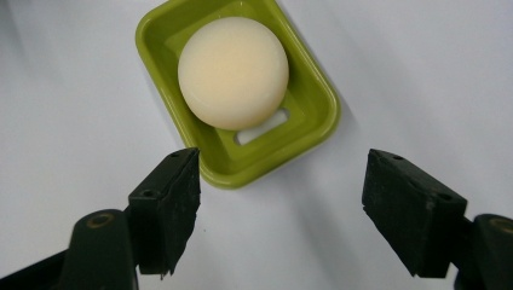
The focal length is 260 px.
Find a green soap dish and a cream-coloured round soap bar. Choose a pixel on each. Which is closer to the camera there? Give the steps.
Green soap dish: pixel (234, 163), depth ≈ 17.2 cm
Cream-coloured round soap bar: pixel (232, 63), depth ≈ 14.6 cm
Comparison: 14.6 < 17.2
Closer: cream-coloured round soap bar
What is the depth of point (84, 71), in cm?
21.3
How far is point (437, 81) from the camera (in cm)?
18.2
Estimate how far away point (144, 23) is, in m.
0.170
